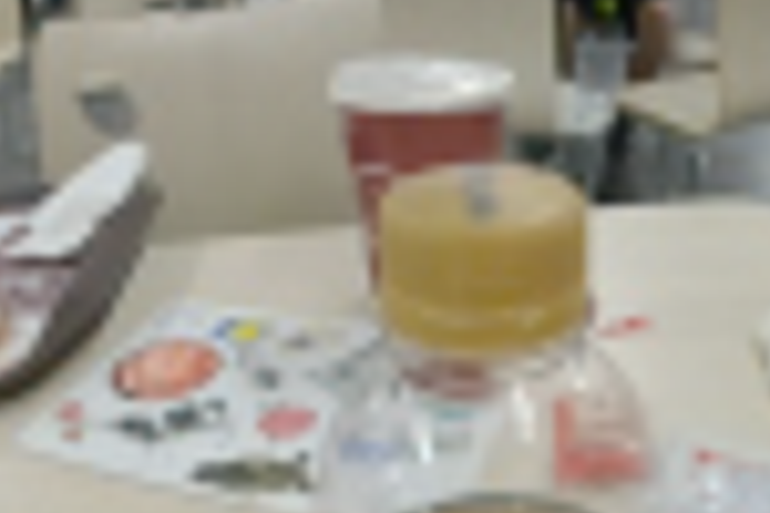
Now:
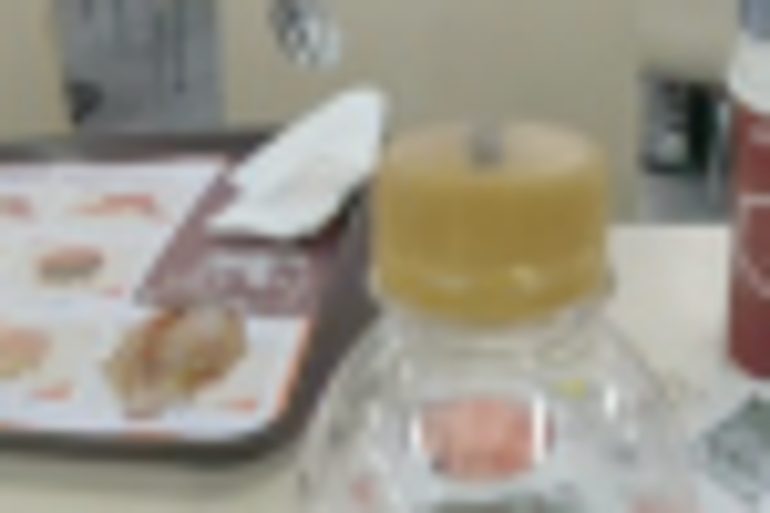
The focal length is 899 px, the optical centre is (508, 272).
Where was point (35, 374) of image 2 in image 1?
out of view
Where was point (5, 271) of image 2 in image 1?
out of view
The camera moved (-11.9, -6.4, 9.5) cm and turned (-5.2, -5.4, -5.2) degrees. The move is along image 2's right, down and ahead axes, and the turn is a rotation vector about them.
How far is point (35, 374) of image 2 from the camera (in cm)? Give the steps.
In image 1: out of view, so can't triangulate
Depth by eye ≈ 35.0 cm
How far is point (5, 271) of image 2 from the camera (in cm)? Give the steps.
In image 1: out of view, so can't triangulate
Depth by eye ≈ 42.3 cm
